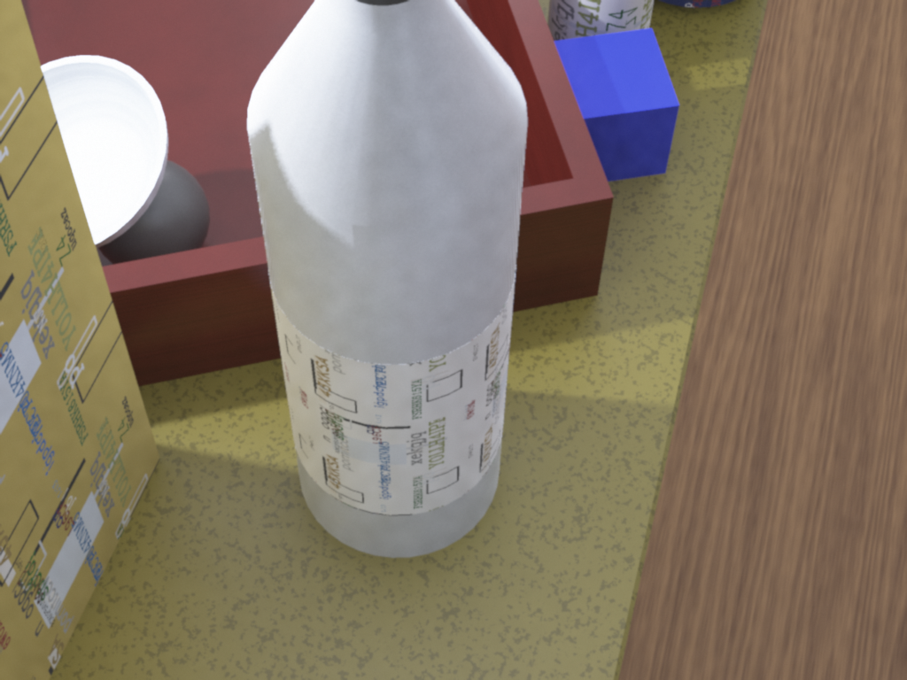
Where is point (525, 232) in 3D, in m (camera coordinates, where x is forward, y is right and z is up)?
(0.677, 0.031, 0.047)

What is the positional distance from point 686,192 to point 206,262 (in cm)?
25.2

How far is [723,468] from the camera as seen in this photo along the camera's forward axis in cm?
147.3

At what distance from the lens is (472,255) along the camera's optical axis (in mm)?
492

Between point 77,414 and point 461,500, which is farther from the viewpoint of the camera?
point 461,500

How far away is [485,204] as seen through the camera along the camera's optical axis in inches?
18.69

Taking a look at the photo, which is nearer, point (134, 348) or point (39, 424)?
point (39, 424)

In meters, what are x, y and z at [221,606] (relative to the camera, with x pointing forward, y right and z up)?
(0.646, -0.096, -0.111)

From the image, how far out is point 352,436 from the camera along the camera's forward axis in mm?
576

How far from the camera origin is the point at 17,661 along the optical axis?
1.932 feet

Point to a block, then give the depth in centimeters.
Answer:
[624,100], 73.3 centimeters

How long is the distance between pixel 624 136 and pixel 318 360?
0.26m

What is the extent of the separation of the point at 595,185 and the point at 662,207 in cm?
9.8

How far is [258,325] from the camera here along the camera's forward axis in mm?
686

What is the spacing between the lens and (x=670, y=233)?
755 millimetres

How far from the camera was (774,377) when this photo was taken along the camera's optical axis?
5.016 feet

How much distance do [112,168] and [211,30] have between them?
155 millimetres

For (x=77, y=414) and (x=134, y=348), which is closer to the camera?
(x=77, y=414)
